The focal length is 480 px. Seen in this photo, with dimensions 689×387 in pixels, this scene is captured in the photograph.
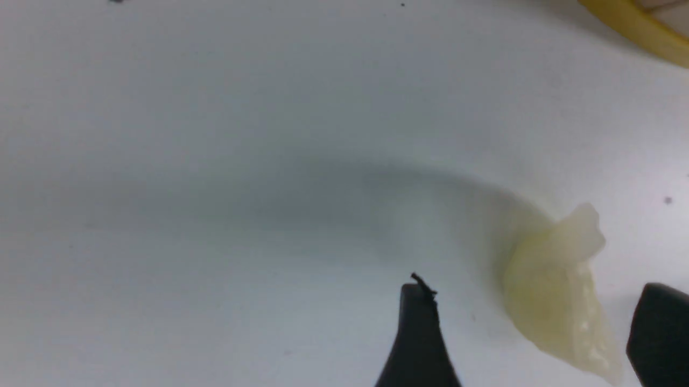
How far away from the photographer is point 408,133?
0.470ft

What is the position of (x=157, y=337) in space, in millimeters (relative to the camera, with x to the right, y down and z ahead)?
(-53, 38, 136)

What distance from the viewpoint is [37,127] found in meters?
0.13

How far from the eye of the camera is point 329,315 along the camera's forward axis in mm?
144

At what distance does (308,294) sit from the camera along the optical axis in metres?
0.14

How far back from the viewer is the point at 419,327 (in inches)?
3.76

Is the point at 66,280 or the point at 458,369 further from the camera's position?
the point at 458,369

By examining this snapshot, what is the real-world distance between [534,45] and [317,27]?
66 mm

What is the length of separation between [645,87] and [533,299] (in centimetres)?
7.7

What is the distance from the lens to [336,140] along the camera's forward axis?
0.458ft

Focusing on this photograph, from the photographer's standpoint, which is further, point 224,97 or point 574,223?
point 574,223

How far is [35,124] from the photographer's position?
0.412 ft

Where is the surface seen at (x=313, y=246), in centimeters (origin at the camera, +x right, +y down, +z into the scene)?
(-1.0, 1.4, 14.1)

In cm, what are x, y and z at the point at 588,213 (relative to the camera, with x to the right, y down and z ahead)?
(7.7, 0.5, 15.7)

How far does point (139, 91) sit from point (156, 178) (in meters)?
0.02

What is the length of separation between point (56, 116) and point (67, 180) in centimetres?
1.7

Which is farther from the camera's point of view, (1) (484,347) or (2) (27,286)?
(1) (484,347)

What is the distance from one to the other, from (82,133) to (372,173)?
0.258 feet

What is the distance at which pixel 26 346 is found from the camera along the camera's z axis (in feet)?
0.43

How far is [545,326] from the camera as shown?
6.07 inches

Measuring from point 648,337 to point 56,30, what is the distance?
0.16 metres
